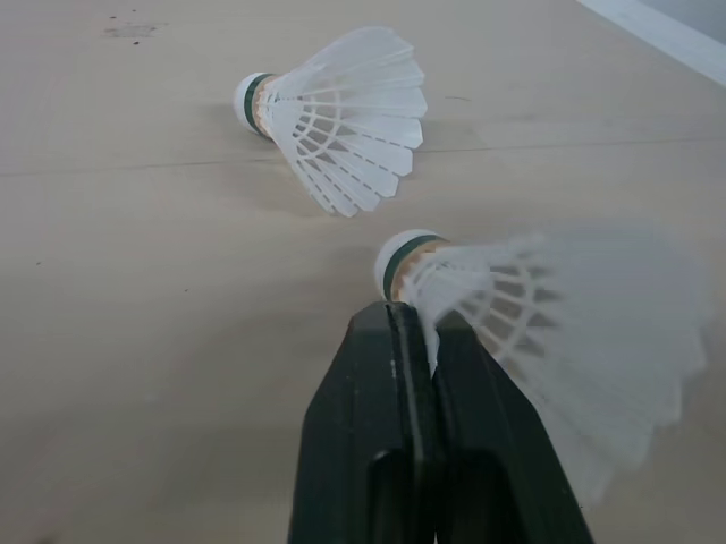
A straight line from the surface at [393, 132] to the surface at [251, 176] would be 6.4 centimetres long.
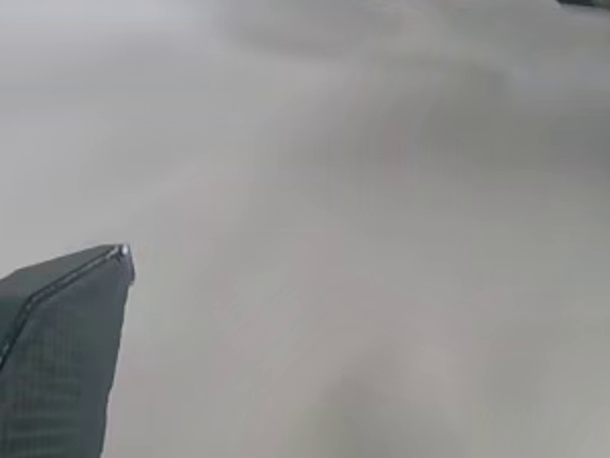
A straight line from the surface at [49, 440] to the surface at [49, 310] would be 1.2 centimetres long.
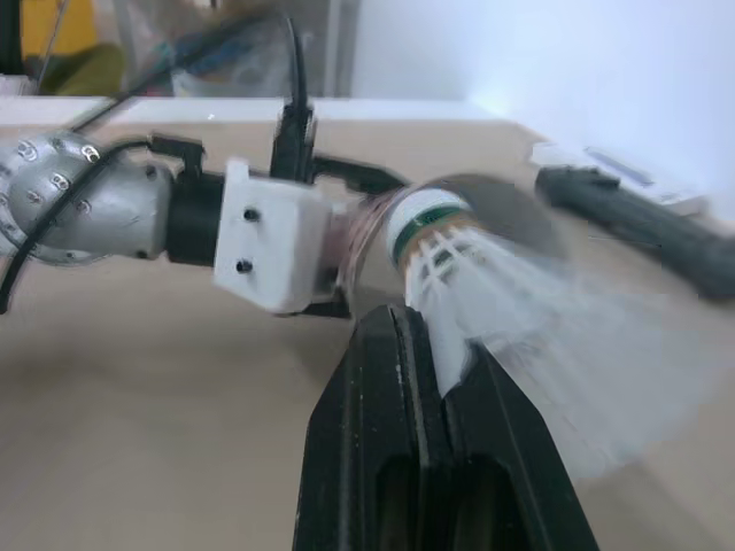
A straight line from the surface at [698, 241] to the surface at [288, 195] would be 41.0 centimetres long.
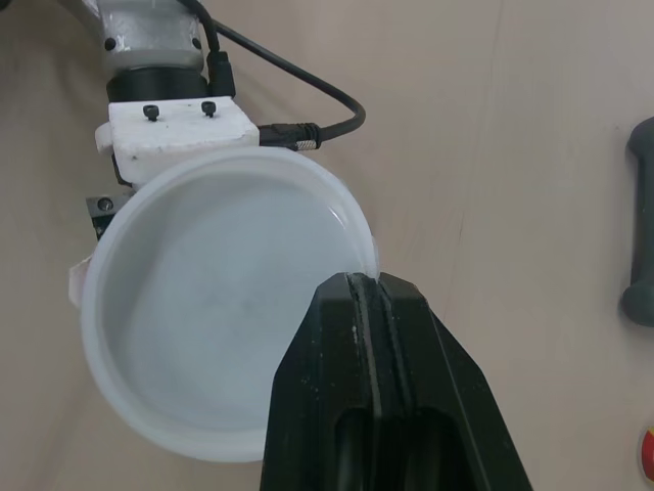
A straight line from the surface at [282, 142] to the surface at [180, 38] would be 7.9 centimetres long.
